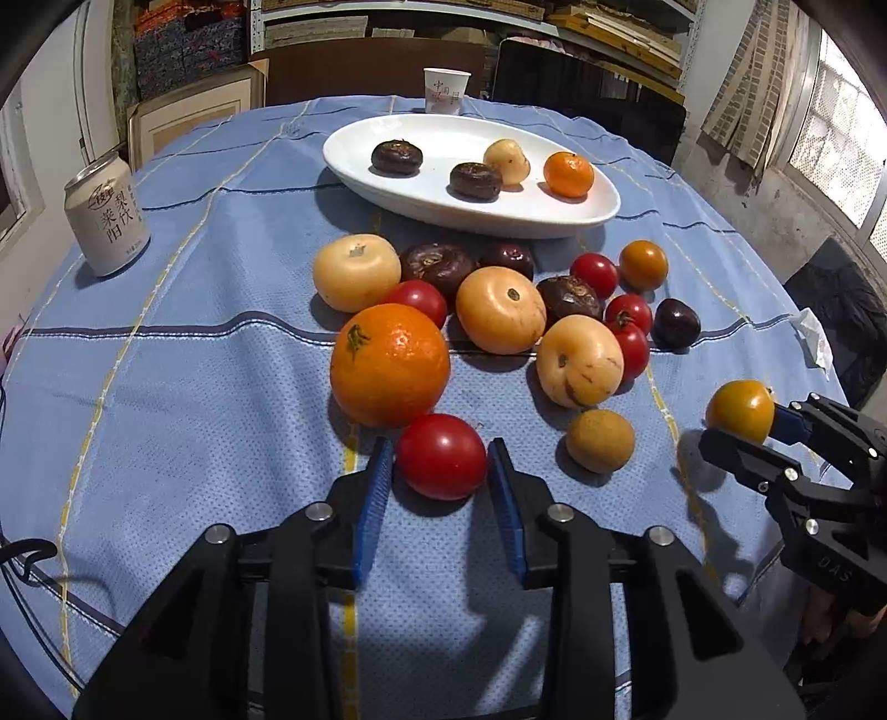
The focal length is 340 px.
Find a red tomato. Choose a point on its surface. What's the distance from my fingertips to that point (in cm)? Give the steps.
Where the fingertips would meet: at (437, 454), depth ≈ 13.1 cm
Red tomato: at (442, 456), depth ≈ 10.3 cm
Ahead = object depth - fingertip depth = 10.3 - 13.1 = -2.8 cm
Right of the fingertips ≈ 0.1 cm
Down from the fingertips ≈ -0.7 cm
Distance = √(ahead² + right² + down²) = √((-2.8)² + 0.1² + (-0.7)²) = 2.9 cm
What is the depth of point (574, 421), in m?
0.130
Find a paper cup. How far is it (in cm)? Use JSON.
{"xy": [444, 86], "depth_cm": 38.2}
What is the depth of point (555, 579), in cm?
6.3
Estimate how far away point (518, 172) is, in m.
0.241
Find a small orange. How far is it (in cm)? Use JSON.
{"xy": [389, 366], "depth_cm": 10.9}
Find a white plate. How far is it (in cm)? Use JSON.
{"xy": [448, 141], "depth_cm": 31.2}
